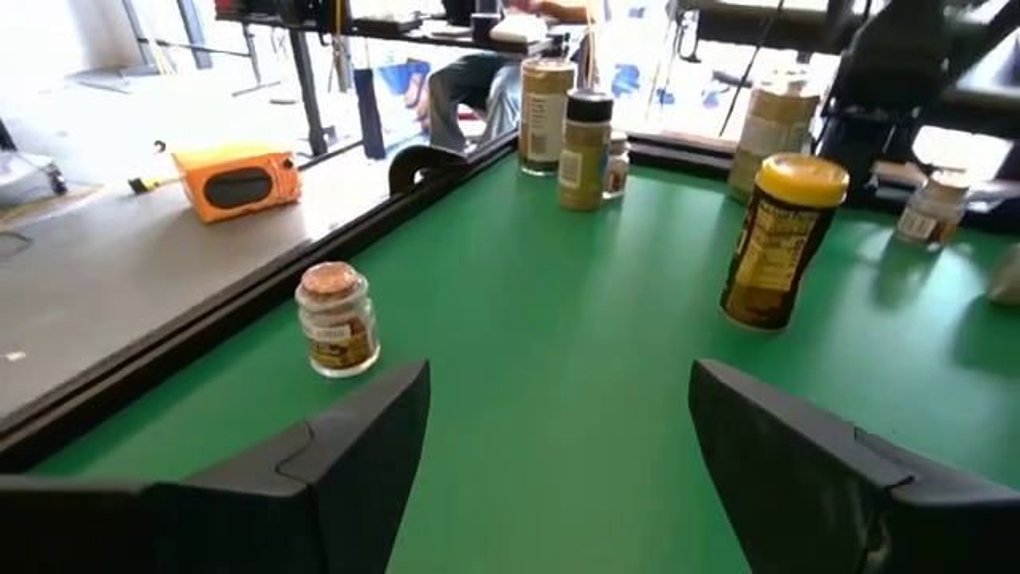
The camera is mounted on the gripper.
Moving the small spice jar located at 335,313 over to the yellow-lidded spice jar located at 802,182 requires a horizontal shift in the frame to the right.
Along the image's vertical axis, the small spice jar located at 335,313 is displaced from the yellow-lidded spice jar located at 802,182 in this direction: down.
